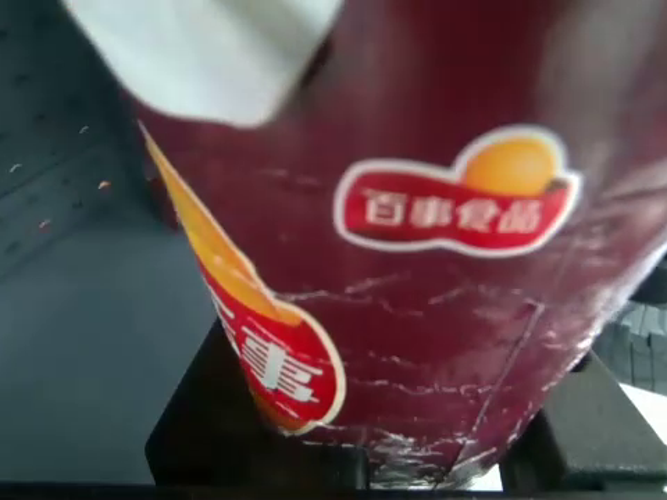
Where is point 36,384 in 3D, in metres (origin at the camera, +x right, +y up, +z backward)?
(-0.168, -0.076, -0.258)

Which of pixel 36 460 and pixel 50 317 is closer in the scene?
pixel 36 460

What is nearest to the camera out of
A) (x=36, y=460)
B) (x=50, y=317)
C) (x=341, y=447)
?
(x=341, y=447)

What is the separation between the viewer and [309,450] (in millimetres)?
68

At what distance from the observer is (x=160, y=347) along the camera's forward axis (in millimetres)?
284

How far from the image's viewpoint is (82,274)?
30.9 cm

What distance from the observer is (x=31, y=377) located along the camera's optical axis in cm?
26.0

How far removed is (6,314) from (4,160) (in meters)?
0.10

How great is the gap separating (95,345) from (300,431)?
256mm

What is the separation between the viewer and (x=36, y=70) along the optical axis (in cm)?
25.2

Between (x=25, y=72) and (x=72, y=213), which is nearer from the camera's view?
(x=25, y=72)

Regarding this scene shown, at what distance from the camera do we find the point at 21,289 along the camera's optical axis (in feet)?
0.96

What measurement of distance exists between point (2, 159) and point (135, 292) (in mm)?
108

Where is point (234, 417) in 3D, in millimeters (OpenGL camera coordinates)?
(-16, -27, -73)

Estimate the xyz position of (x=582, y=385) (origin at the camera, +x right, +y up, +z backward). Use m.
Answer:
(0.042, -0.023, -0.075)

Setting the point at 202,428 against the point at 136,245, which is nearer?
the point at 202,428

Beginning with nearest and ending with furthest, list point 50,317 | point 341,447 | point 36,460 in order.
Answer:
point 341,447
point 36,460
point 50,317

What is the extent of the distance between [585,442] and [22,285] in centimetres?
33.2

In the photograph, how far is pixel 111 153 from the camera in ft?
1.07

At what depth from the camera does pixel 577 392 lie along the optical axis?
74 mm

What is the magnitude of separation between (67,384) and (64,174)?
13.3 centimetres

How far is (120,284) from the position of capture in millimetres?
310

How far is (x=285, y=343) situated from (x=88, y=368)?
0.26 metres
